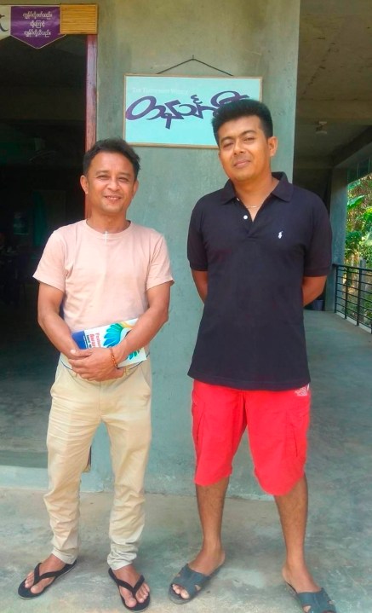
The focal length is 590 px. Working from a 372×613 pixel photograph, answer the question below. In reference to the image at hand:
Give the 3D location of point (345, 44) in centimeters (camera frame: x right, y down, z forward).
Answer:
(146, -240, 539)

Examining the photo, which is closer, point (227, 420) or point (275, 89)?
point (227, 420)

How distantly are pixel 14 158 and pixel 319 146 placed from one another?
588 cm

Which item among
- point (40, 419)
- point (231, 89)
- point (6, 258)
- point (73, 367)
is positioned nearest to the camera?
point (73, 367)

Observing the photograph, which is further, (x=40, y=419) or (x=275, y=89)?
(x=40, y=419)

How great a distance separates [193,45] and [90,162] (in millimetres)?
1171

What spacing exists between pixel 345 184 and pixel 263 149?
11493mm

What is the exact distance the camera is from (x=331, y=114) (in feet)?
25.9

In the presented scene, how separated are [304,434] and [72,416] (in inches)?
34.1

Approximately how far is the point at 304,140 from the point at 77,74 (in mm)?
5002

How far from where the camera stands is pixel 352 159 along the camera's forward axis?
1174cm

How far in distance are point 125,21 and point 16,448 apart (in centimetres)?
257

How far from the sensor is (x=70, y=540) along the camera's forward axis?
7.76 feet

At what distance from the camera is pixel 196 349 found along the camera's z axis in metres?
2.29

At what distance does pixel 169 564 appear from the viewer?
251 cm

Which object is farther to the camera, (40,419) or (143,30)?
(40,419)

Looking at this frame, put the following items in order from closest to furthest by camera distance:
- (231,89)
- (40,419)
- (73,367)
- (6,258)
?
(73,367), (231,89), (40,419), (6,258)

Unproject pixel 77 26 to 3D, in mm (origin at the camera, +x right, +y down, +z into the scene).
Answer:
(-547, -1417, 2967)

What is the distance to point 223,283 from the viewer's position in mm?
2188

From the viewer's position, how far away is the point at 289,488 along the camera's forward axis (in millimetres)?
2213

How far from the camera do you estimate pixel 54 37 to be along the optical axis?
9.92ft

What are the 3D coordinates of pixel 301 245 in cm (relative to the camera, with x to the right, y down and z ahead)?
(42, -22, 213)

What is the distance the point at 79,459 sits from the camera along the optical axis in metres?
2.23
